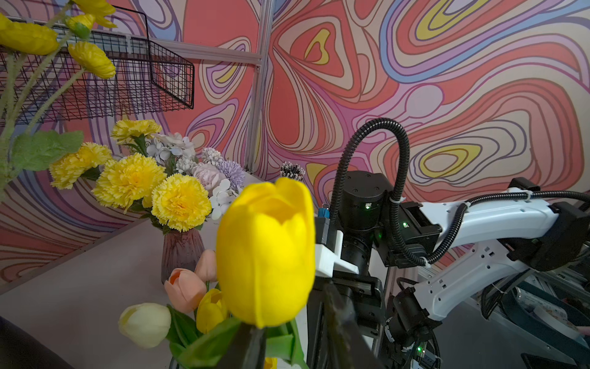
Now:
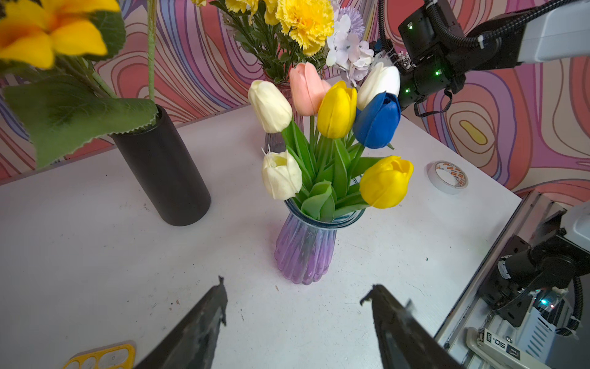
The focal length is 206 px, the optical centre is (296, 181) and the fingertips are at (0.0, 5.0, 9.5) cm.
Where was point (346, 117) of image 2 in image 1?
[219, 320]
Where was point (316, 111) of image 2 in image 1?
[194, 308]
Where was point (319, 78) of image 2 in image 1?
[195, 280]
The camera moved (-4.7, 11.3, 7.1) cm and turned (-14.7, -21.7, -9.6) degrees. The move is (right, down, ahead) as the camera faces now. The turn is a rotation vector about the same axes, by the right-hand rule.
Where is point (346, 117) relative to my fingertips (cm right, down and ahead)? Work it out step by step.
In image 1: (219, 320)
Lens distortion: small, but non-square pixels can throw off triangulation
Depth by eye: about 17.2 cm
Right of the camera: about 4.2 cm
Down from the camera: about -5.0 cm
From the fingertips = (right, down, depth) - fingertips = (4.2, -5.0, 17.2) - (0.0, 5.0, 9.5) = (4.2, -10.0, 7.7) cm
Between the fingers? no
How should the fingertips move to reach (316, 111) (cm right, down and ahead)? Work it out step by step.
In image 1: (194, 308)
Lens distortion: small, but non-square pixels can throw off triangulation
Depth by eye: about 19.6 cm
Right of the camera: about 1.9 cm
Down from the camera: about -6.2 cm
From the fingertips = (right, down, depth) - fingertips = (1.9, -6.2, 19.6) - (0.0, 5.0, 9.5) = (1.9, -11.2, 10.1) cm
Between the fingers? no
